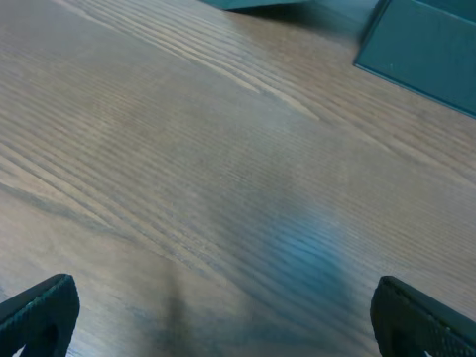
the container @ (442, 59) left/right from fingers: right by 0.214 meters
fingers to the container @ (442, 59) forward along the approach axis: 0.258 meters
